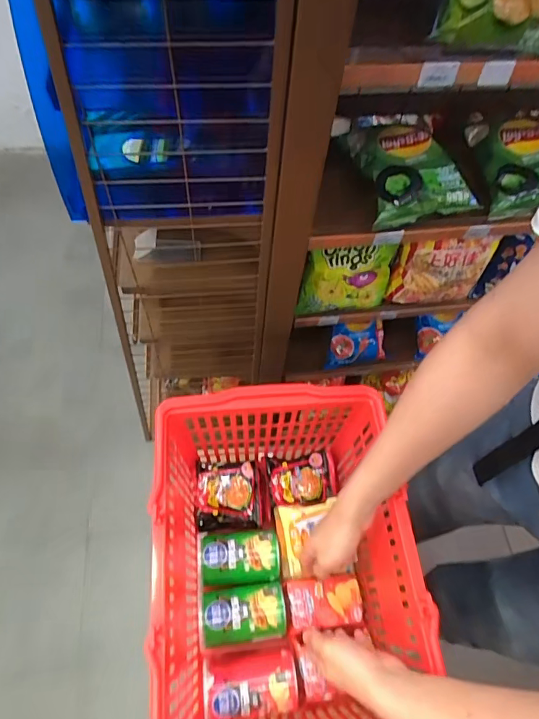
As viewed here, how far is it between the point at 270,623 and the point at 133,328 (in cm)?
49.0

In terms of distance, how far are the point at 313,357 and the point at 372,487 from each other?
68.8cm

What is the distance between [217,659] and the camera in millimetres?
603

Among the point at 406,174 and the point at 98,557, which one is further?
the point at 98,557

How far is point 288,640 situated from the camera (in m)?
0.616

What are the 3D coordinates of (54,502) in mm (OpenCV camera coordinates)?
(-615, 410, 1333)

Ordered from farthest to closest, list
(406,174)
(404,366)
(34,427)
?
1. (34,427)
2. (404,366)
3. (406,174)

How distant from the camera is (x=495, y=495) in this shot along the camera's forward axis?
656 millimetres

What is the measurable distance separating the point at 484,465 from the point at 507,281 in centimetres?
36.9

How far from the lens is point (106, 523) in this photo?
1348 mm

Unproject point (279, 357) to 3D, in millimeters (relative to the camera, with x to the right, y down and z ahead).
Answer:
(21, -3, 925)

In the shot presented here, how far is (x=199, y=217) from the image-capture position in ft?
1.859

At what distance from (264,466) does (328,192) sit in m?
0.433

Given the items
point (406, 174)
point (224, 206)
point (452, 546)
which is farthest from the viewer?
point (452, 546)

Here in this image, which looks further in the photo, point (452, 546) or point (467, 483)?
point (452, 546)

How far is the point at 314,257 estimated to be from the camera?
801mm

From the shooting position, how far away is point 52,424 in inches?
54.56

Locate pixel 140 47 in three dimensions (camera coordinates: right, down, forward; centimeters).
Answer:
(-10.2, -24.6, 37.0)

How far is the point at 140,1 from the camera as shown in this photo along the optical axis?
1.107ft

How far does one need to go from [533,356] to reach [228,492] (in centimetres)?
44.7

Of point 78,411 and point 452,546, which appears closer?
point 452,546

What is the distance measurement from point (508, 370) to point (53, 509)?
130.7 cm

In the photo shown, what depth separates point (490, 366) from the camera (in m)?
0.408
